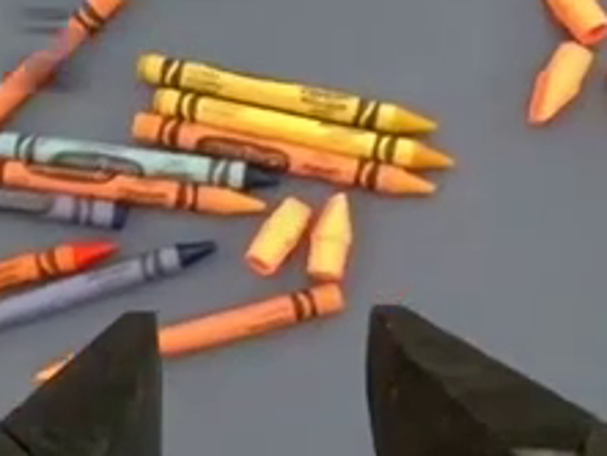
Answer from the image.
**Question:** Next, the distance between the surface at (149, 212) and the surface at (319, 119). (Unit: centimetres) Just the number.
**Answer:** 5.9

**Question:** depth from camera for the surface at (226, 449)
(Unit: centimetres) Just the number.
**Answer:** 26.2

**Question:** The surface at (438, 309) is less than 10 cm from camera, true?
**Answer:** no

